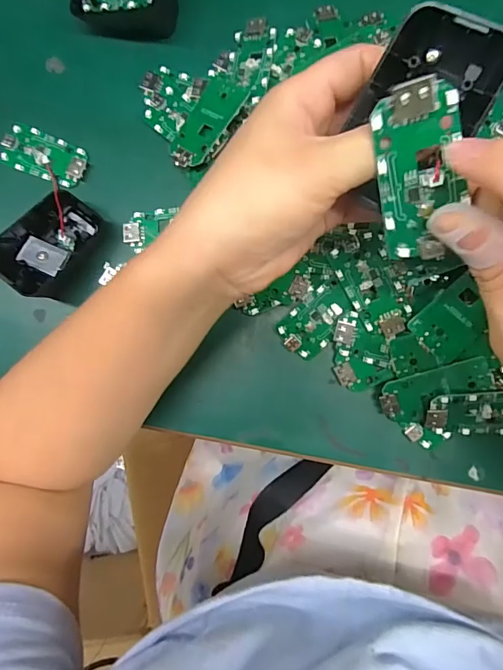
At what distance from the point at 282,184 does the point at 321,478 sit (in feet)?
0.890

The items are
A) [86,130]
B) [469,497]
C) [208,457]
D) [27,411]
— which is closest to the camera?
[27,411]

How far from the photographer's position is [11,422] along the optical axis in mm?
224

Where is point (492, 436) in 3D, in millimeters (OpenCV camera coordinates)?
(147, 61, 282)

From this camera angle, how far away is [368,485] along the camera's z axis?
35.0 centimetres

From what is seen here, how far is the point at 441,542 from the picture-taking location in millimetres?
315

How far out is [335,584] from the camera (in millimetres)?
213

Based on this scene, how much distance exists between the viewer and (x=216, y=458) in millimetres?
487

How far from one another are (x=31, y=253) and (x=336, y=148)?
0.211 m

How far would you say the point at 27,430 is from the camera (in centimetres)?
22.1

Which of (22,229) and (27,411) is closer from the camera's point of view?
(27,411)

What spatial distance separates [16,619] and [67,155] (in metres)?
0.270

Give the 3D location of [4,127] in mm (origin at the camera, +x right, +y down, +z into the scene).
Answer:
(-178, -150, 305)

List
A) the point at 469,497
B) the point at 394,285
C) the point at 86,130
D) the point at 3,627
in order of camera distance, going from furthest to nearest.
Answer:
the point at 469,497 > the point at 86,130 > the point at 394,285 > the point at 3,627

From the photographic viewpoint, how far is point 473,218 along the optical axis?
0.512 feet

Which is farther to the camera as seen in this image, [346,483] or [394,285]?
[346,483]

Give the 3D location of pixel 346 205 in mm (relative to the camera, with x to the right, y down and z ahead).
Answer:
(44, -61, 207)

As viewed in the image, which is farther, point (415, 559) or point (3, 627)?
point (415, 559)

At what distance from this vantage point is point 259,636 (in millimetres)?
190

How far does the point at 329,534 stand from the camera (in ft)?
1.067

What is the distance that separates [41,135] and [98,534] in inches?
30.94

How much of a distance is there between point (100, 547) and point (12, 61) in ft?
2.780

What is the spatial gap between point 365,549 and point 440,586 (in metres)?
0.048
